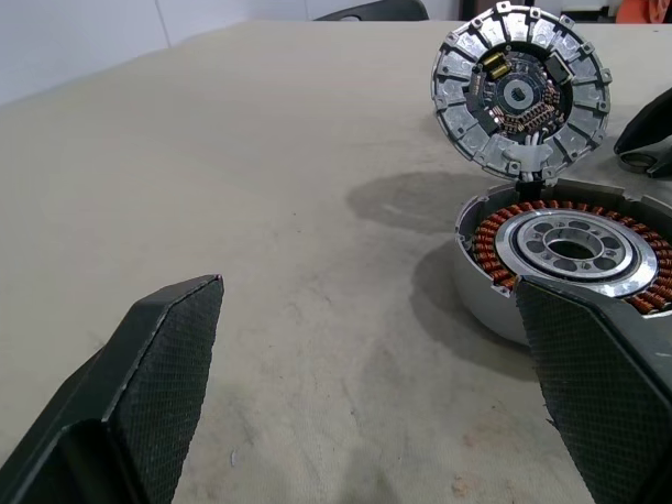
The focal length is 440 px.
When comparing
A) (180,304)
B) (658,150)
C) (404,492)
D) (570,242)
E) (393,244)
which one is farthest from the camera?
(658,150)

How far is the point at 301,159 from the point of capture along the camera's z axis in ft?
0.98

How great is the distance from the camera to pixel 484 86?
20.4 cm

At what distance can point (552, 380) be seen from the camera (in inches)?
3.42

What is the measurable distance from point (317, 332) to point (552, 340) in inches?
4.04

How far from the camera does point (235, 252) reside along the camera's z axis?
0.22 m

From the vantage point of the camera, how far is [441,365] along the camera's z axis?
15.7 cm

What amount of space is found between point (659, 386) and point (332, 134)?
29.2 centimetres

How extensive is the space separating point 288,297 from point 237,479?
0.260 ft

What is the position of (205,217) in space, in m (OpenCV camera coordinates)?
(-0.076, -0.020, 0.250)

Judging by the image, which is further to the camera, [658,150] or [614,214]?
[658,150]

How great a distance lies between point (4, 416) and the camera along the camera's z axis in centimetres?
15.4

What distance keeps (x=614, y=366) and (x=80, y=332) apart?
19.4 centimetres

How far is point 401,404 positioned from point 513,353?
0.05m

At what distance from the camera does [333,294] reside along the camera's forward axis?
0.19 metres

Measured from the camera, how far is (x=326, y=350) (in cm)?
16.7

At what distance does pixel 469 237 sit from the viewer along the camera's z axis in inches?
7.54

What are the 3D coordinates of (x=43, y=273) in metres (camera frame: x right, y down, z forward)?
(-0.152, 0.011, 0.220)

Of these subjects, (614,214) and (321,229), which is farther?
(321,229)

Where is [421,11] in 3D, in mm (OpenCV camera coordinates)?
(191, -540, 966)

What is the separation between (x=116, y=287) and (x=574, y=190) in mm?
220

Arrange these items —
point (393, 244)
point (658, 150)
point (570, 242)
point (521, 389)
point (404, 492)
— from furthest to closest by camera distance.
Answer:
point (658, 150) → point (393, 244) → point (570, 242) → point (521, 389) → point (404, 492)

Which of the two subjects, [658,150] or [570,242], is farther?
[658,150]
